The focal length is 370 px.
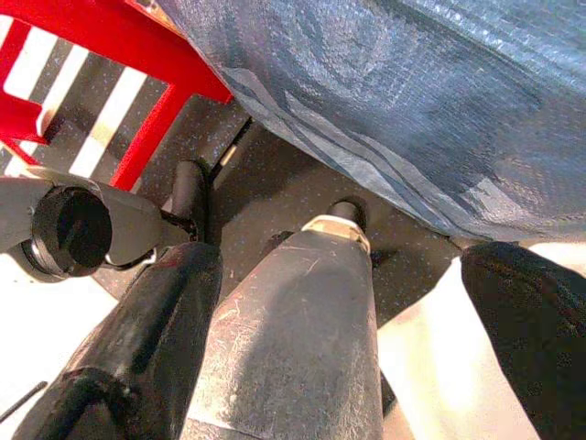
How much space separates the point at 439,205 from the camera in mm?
250

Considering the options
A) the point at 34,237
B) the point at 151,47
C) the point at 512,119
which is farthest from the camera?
the point at 151,47

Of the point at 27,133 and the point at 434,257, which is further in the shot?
the point at 27,133

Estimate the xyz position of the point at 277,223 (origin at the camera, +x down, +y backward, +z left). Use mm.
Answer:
(13, -639, 27)

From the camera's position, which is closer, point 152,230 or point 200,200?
point 152,230

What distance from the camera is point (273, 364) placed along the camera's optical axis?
11.2 cm

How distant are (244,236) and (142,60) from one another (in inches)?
12.73

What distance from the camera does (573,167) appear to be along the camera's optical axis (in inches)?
5.22

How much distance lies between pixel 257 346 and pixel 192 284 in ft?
0.164

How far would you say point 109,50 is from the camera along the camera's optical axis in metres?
0.437

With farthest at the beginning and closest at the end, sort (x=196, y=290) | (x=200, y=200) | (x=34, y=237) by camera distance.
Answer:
(x=200, y=200)
(x=34, y=237)
(x=196, y=290)

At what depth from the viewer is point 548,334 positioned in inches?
2.83

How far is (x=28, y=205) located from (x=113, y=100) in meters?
0.489

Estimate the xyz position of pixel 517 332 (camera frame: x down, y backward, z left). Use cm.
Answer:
(2.6, -8.1, -4.9)

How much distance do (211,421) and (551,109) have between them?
0.437 feet

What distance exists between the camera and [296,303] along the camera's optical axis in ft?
0.467

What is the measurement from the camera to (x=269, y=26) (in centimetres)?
17.9

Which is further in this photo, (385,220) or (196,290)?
(385,220)

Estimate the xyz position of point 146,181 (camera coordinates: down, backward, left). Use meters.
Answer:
(-0.068, -0.728, 0.290)

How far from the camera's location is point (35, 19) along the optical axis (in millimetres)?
367

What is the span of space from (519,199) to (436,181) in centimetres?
4.5

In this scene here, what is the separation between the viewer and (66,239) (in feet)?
1.006

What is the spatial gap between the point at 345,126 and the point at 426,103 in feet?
0.275
